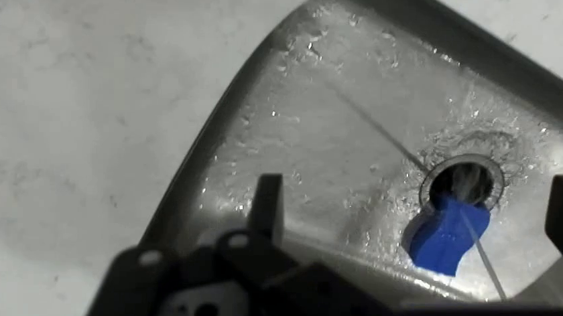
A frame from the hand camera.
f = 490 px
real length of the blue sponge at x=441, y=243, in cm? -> 11 cm
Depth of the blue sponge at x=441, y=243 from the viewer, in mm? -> 683 mm
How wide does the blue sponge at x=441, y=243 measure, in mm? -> 69 mm
